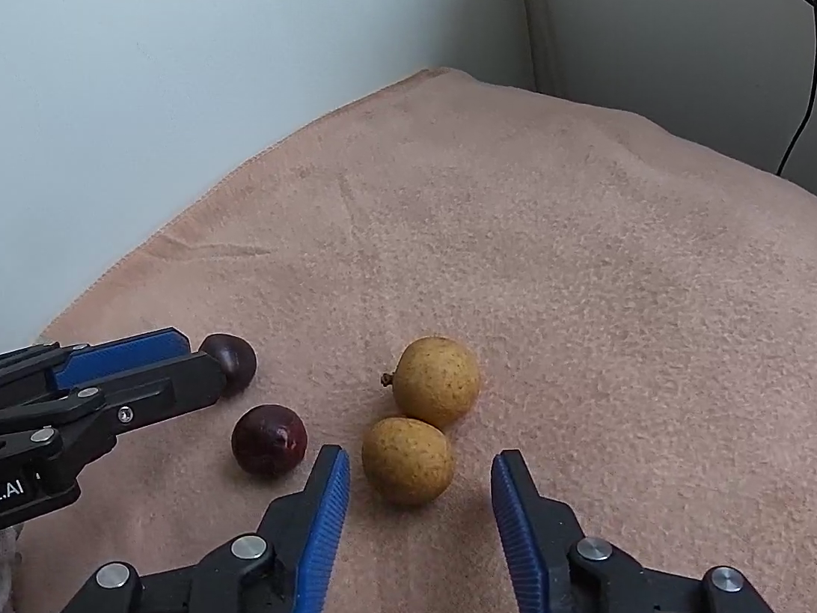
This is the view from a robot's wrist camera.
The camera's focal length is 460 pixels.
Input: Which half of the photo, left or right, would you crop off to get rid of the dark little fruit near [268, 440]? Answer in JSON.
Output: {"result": "left"}
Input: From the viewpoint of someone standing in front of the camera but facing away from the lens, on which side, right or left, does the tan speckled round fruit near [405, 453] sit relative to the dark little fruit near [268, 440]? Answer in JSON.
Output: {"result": "right"}
